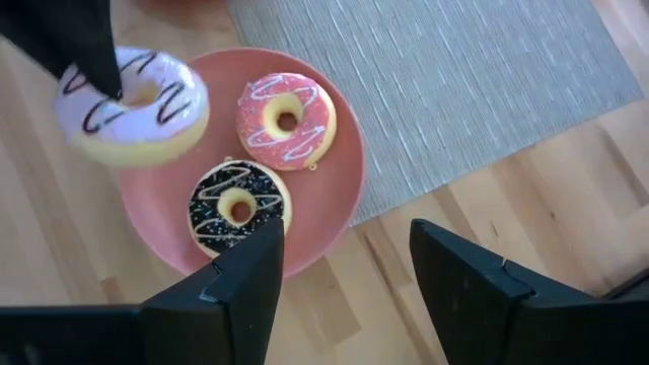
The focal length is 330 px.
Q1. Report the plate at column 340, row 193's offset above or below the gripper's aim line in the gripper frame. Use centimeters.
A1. down by 5.3cm

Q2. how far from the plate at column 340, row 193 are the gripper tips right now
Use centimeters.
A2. about 17.6cm

